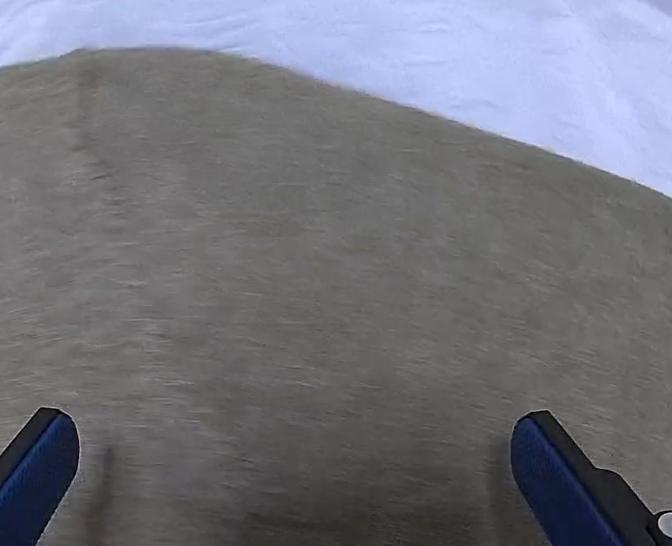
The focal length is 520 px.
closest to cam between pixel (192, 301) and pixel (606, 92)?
Pixel (192, 301)
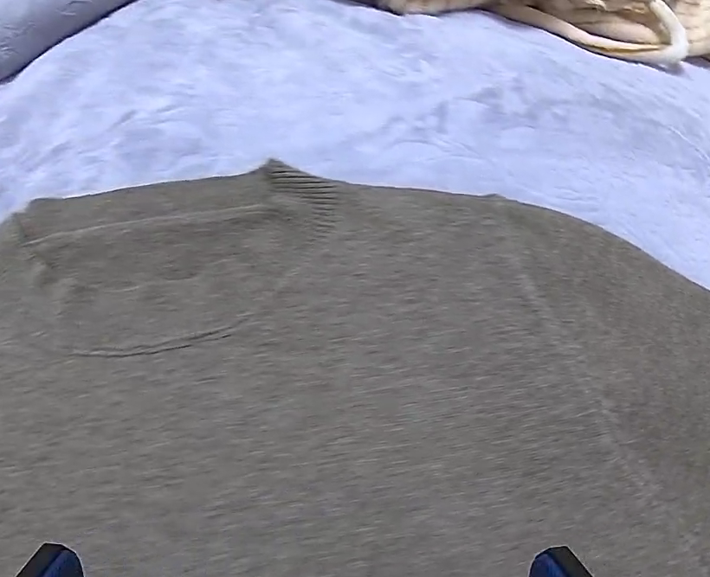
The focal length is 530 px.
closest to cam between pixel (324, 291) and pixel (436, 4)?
Pixel (324, 291)
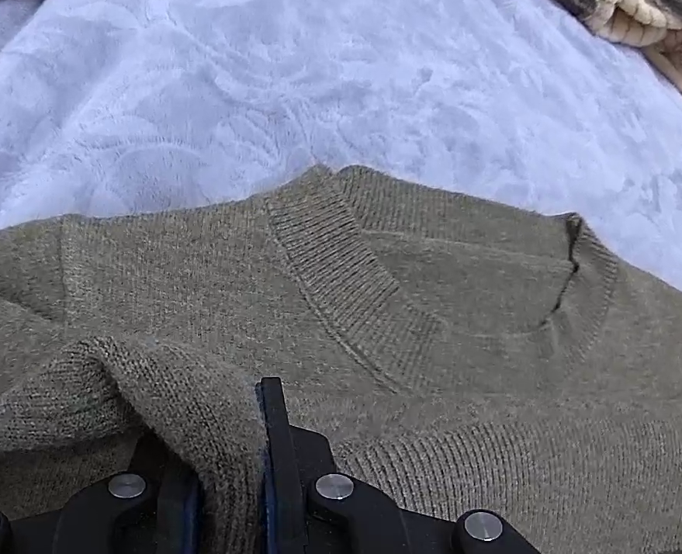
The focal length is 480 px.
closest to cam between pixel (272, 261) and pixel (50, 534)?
Pixel (50, 534)
